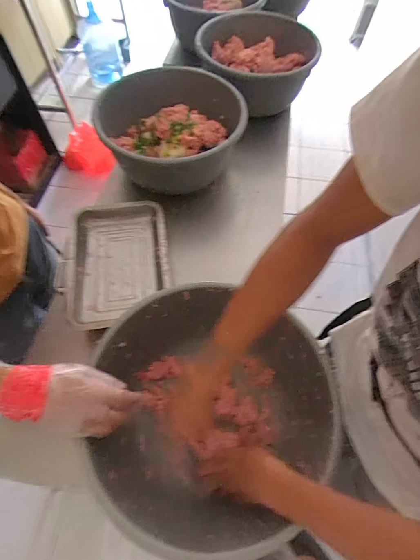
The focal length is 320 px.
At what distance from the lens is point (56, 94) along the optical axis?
193.6cm

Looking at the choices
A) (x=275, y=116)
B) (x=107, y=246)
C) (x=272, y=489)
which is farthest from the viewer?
(x=275, y=116)

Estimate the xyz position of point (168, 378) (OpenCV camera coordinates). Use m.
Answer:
(-0.080, 0.190, 0.613)

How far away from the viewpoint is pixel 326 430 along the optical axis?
0.55m

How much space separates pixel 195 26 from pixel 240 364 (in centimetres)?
118.4

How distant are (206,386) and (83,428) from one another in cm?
24.8

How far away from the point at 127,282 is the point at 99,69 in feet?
7.25

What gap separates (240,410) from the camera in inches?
23.24

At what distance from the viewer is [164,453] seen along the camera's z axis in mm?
551

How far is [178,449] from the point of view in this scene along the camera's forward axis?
0.56m

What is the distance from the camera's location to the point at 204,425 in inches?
22.79

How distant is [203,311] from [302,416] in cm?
25.8

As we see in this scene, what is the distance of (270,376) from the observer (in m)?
0.61

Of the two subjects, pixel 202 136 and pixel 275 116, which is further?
pixel 275 116

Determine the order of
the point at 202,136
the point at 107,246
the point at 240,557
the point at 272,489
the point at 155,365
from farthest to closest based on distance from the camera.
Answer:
the point at 202,136 > the point at 107,246 > the point at 155,365 > the point at 272,489 > the point at 240,557

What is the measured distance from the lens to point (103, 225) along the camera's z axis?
2.459 ft

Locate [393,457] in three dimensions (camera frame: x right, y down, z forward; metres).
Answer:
(0.251, 0.243, 0.435)

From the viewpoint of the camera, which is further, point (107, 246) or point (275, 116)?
point (275, 116)

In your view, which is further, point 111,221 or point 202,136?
point 202,136

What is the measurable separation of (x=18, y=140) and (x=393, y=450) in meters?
2.01

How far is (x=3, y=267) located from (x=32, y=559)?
3.692ft

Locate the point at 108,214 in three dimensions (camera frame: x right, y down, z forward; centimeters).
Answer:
(-23.6, -15.2, 74.3)

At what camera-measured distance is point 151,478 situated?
52.7cm
